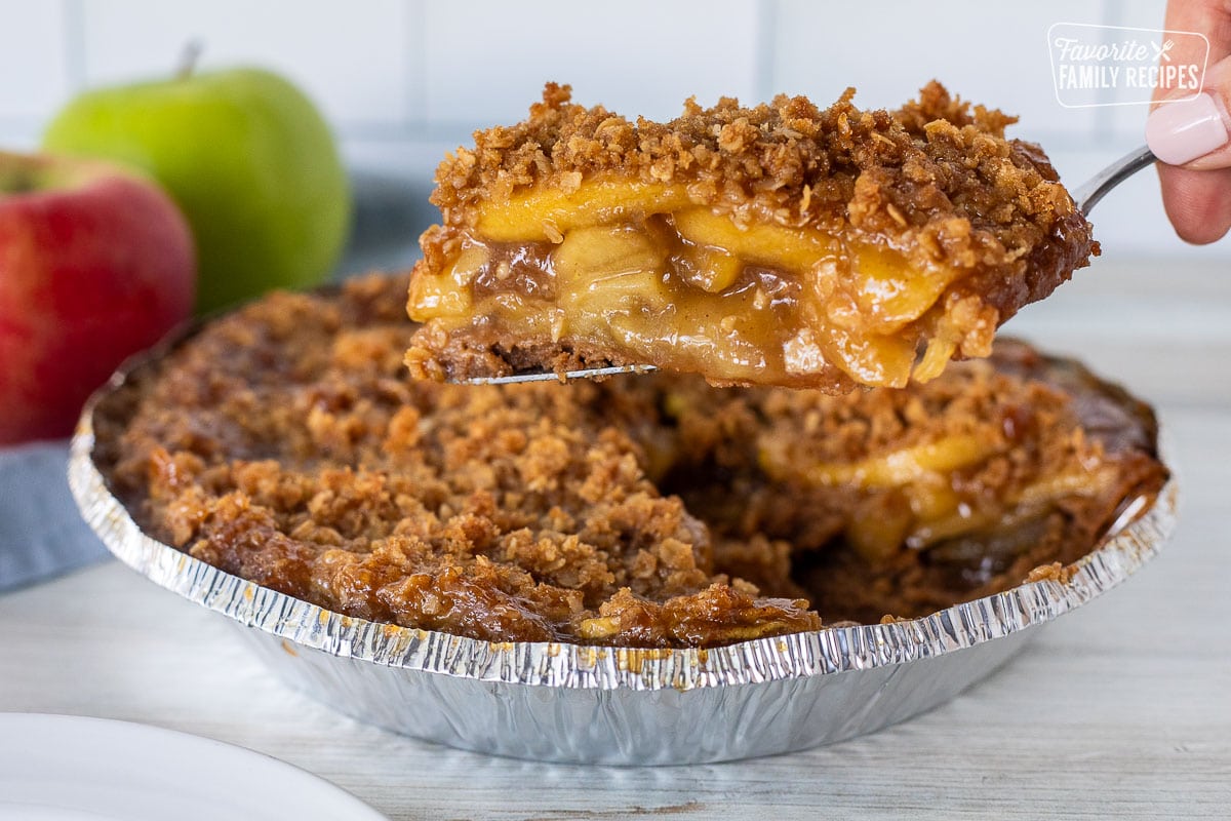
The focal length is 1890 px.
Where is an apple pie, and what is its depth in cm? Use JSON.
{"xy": [604, 483], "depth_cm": 36.9}
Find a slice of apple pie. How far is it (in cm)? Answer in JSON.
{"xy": [741, 240], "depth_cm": 33.8}
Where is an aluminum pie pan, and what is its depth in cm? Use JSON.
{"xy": [621, 685], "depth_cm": 31.2}
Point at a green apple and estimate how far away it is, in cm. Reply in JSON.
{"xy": [228, 171], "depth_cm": 52.4}
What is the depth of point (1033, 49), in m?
0.625
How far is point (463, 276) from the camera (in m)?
0.355
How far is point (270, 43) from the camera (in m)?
0.649
